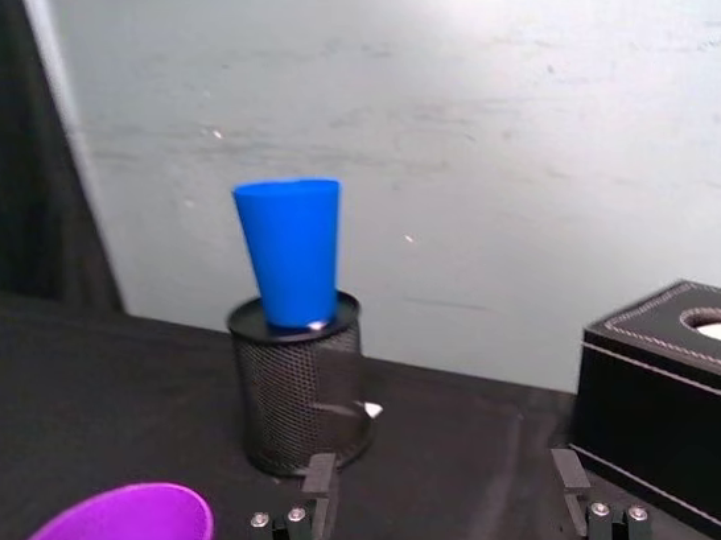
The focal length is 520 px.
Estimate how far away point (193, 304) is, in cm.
97.2
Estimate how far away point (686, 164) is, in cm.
55.6
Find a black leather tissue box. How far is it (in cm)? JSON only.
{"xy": [705, 425], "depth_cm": 25.9}
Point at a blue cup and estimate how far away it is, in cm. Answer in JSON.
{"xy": [289, 215], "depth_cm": 28.5}
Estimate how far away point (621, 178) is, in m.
0.59
